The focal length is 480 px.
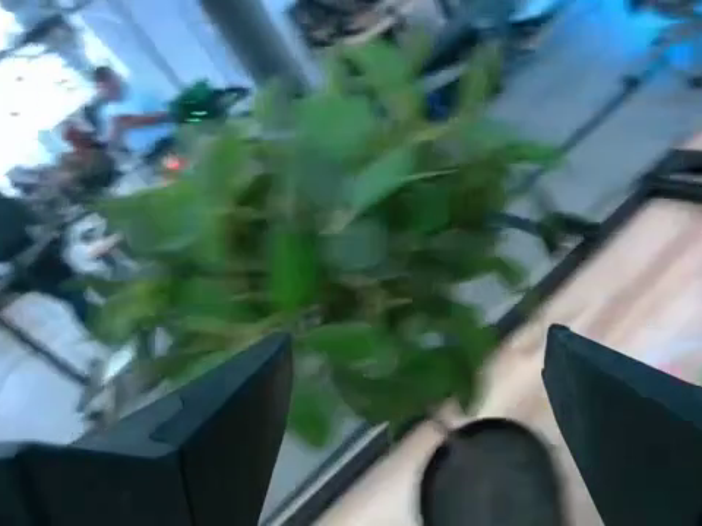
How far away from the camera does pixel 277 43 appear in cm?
342.1

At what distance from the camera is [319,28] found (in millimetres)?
3277

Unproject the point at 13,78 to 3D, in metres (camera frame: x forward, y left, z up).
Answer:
(3.117, 2.165, 1.188)

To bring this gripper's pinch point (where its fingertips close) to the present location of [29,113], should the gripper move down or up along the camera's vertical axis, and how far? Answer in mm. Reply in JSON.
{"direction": "up", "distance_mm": 1006}

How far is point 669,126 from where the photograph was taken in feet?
6.842

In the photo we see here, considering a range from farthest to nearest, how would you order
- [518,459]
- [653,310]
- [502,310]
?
[502,310] > [653,310] > [518,459]

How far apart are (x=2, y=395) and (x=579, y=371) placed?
10.895ft

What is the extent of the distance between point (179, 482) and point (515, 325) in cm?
57.0

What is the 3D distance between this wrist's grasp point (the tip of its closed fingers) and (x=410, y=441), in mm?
474

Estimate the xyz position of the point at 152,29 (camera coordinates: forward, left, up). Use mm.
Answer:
(3293, 1355, 1596)

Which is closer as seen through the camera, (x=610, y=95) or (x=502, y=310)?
(x=502, y=310)

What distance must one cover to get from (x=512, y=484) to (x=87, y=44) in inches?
148.29

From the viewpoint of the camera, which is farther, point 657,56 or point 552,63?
point 552,63

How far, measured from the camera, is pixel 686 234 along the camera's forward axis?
0.543 m

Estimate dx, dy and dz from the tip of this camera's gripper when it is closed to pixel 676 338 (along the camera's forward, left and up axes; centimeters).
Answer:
(34.9, -31.2, -5.5)

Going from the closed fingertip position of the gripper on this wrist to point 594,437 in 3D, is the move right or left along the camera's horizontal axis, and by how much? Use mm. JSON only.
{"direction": "right", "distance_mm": 29}

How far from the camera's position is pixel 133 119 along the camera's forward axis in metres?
3.184

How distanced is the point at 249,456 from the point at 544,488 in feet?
1.132

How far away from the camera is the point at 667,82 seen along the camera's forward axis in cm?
234.1

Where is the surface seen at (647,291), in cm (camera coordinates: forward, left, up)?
(51.5, -33.2, -3.2)

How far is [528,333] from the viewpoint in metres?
0.561

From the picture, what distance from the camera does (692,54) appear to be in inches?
92.96

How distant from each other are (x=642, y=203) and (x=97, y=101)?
355.5cm

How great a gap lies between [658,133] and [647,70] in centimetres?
67.1

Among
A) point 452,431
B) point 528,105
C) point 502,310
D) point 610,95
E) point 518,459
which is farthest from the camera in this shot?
point 528,105

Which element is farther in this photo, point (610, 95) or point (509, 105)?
point (509, 105)

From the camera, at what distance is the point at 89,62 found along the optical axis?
3229 millimetres
